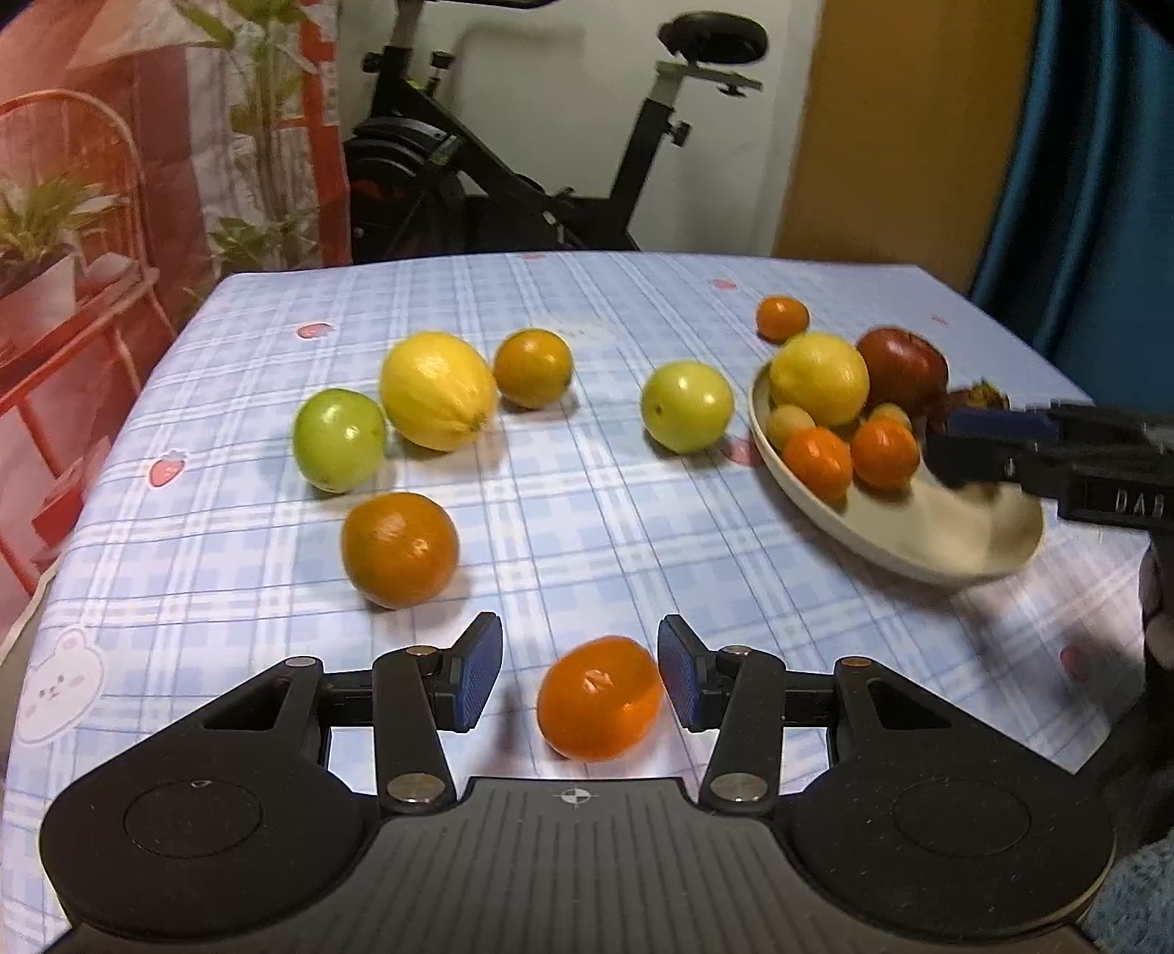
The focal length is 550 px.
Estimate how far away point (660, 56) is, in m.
0.89
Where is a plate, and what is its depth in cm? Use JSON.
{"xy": [954, 544], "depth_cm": 22.9}
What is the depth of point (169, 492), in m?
0.22
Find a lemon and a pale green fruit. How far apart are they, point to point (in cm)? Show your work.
Lemon: pixel (437, 390), depth ~ 21.7 cm
Pale green fruit: pixel (686, 405), depth ~ 23.7 cm
Difference across the image ~ 10.5 cm
Depth difference = 23.7 - 21.7 = 2.0 cm
Total distance = sqrt(difference across the image**2 + depth difference**2) = sqrt(10.5**2 + 2.0**2) = 10.7 cm
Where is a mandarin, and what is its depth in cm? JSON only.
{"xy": [597, 697], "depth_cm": 13.9}
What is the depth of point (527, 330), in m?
0.26
